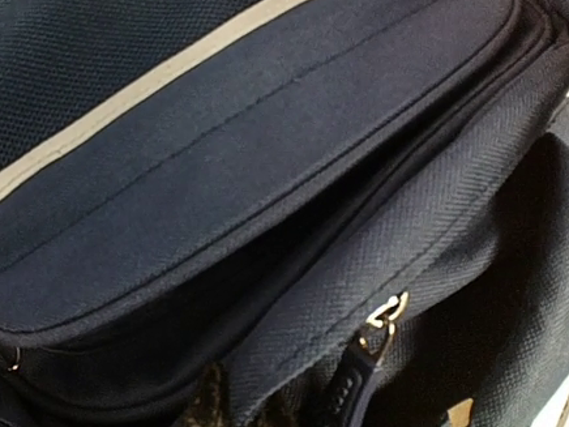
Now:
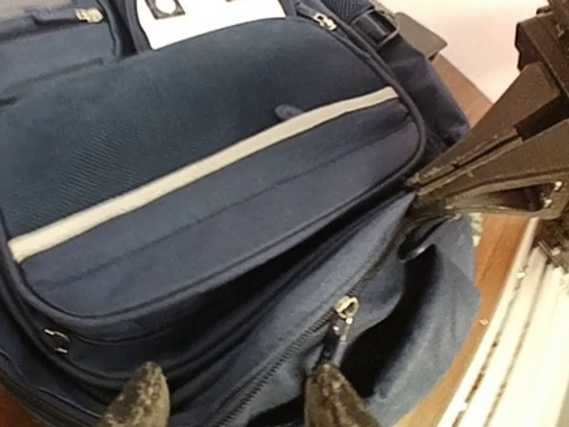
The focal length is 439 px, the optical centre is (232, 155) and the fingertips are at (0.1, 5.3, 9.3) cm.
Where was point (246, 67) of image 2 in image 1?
out of view
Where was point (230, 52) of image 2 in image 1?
out of view
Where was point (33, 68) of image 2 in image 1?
out of view
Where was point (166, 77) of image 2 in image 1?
out of view
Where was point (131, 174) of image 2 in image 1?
[80, 94]
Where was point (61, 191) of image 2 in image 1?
out of view
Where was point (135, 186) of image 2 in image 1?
[85, 111]
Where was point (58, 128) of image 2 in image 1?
out of view
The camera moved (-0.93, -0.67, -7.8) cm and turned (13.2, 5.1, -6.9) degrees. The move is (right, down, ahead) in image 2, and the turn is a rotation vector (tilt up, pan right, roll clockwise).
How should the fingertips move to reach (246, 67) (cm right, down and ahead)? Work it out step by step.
Match in image 1: out of view, so can't triangulate
Depth by eye ≈ 25.5 cm
Right of the camera = (x - centre x) · depth / focal length = (246 - 232) · 25.5 / 439 = 0.8 cm
Down from the camera = (y - centre y) · depth / focal length = (67 - 155) · 25.5 / 439 = -5.1 cm
From the fingertips = (right, down, depth) - fingertips = (0.8, -5.1, 25.5) - (0.1, 5.3, 9.3) = (0.7, -10.4, 16.2) cm
Would closing now pinch that exact spot? no
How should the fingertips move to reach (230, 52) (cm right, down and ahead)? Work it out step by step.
Match in image 1: out of view, so can't triangulate
Depth by eye ≈ 26.0 cm
Right of the camera = (x - centre x) · depth / focal length = (230 - 232) · 26.0 / 439 = -0.1 cm
Down from the camera = (y - centre y) · depth / focal length = (52 - 155) · 26.0 / 439 = -6.1 cm
From the fingertips = (right, down, depth) - fingertips = (-0.1, -6.1, 26.0) - (0.1, 5.3, 9.3) = (-0.2, -11.4, 16.7) cm
Would closing now pinch that exact spot? no
